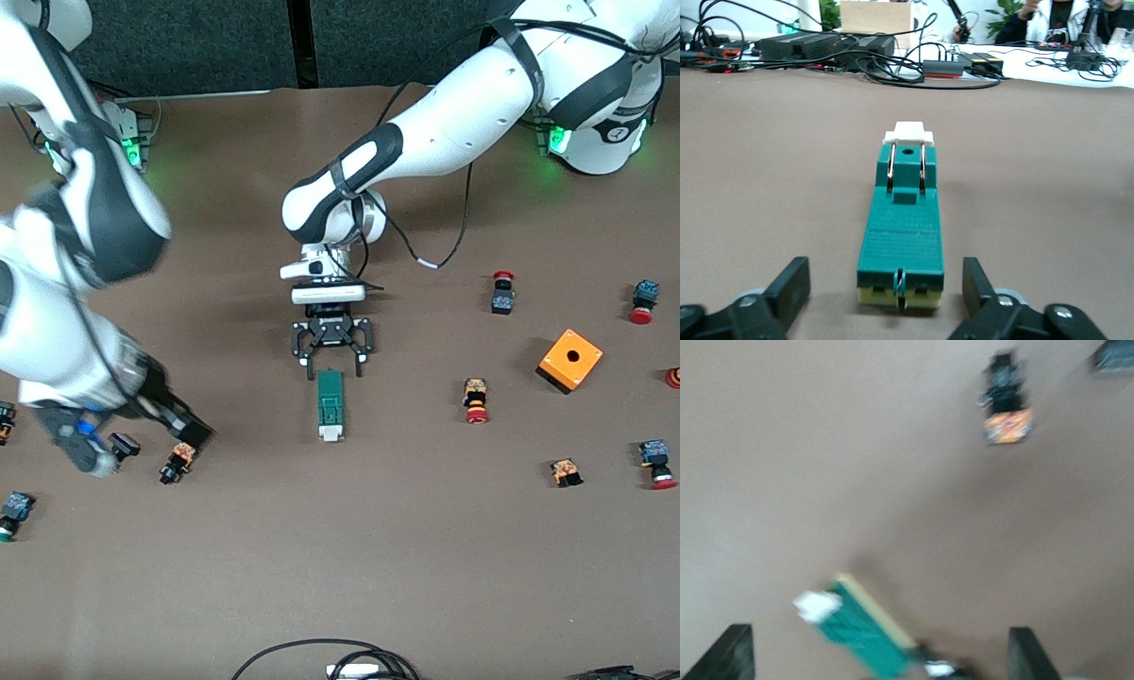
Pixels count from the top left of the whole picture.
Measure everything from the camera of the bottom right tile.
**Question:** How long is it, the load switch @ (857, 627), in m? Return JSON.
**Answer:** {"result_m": 0.121}

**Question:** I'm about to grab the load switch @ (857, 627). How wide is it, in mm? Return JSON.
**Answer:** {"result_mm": 57}

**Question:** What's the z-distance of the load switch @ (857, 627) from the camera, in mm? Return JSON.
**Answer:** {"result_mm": 442}

